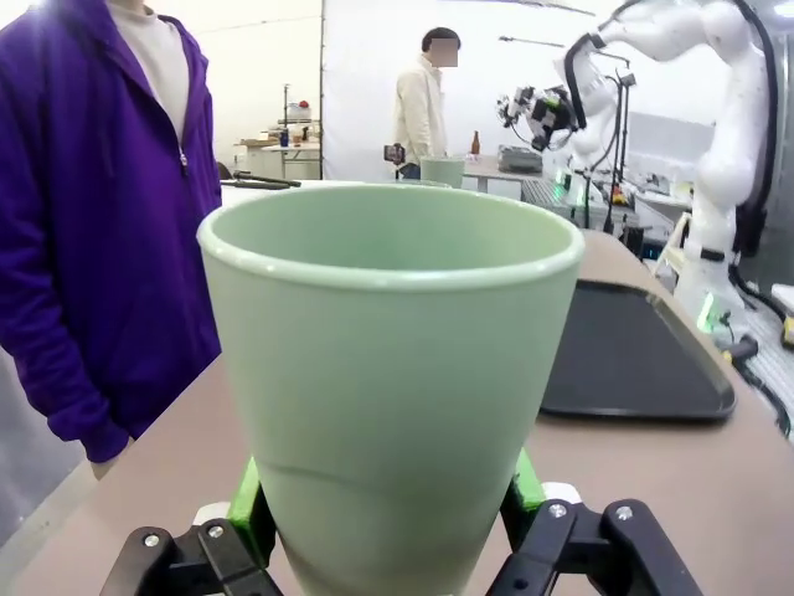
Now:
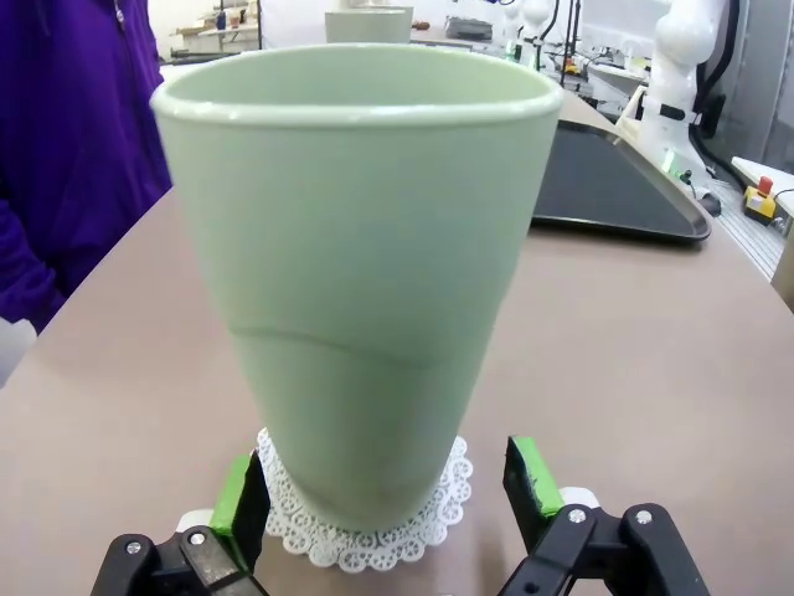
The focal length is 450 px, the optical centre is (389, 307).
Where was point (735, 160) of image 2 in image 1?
[774, 289]
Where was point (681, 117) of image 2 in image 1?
[721, 258]
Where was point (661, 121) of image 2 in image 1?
[702, 264]
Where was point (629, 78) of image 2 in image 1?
[674, 206]
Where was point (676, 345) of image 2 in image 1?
[683, 539]
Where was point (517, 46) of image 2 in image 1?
[567, 176]
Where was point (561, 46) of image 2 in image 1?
[609, 174]
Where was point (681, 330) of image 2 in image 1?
[691, 522]
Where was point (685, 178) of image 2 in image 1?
[724, 319]
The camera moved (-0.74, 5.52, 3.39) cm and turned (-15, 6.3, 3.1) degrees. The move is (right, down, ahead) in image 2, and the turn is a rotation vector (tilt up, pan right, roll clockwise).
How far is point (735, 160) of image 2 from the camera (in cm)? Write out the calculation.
In image 1: (774, 289)
Lens distortion: too large to triangulate
Depth ≈ 93.0 cm
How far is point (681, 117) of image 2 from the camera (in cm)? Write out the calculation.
In image 1: (721, 258)
Lens distortion: too large to triangulate
Depth ≈ 72.3 cm
